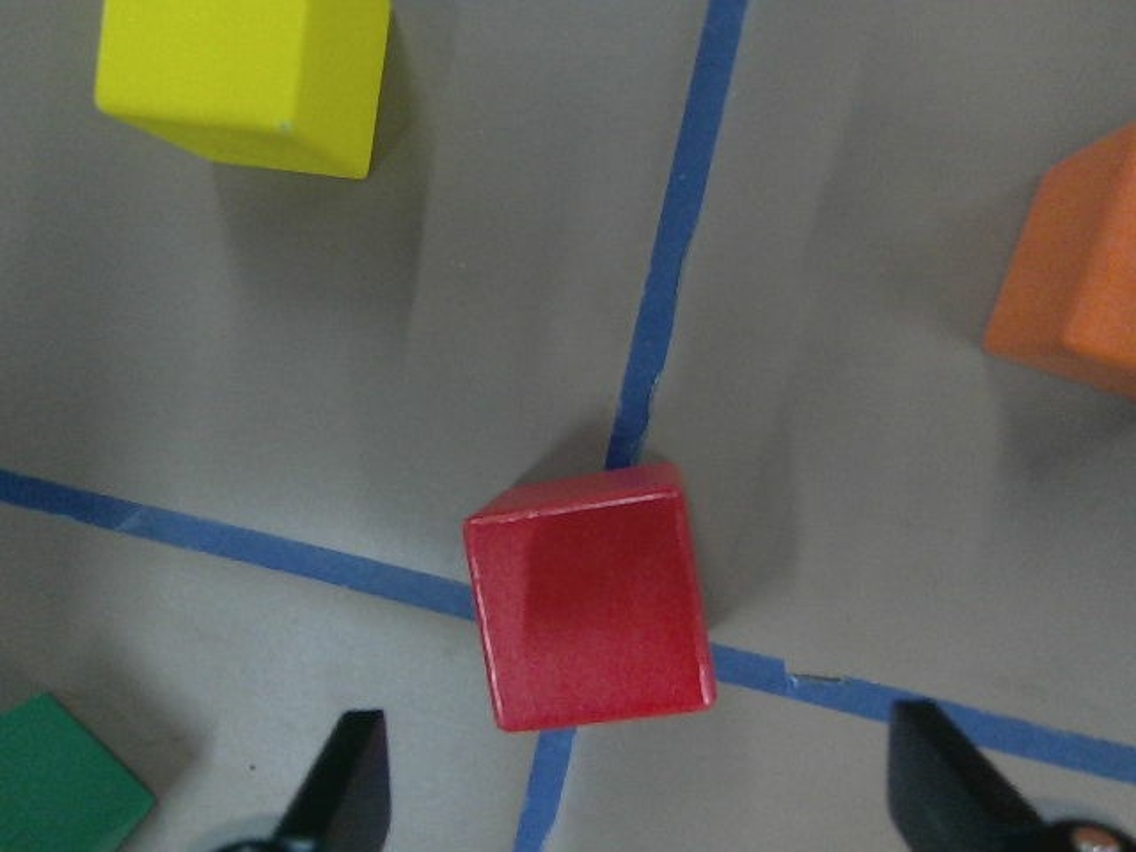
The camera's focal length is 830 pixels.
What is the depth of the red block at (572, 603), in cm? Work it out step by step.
Actual size ≈ 4.7 cm
Endpoints: (478, 620), (697, 583)
Apparent size = sqrt((697 - 478)^2 + (620 - 583)^2) = 222 px
Depth = focal length * actual size / apparent size = 830 * 4.7 / 222 = 17.6 cm
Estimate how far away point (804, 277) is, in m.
0.21
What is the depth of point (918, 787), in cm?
13.2
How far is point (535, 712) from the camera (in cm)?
17.7
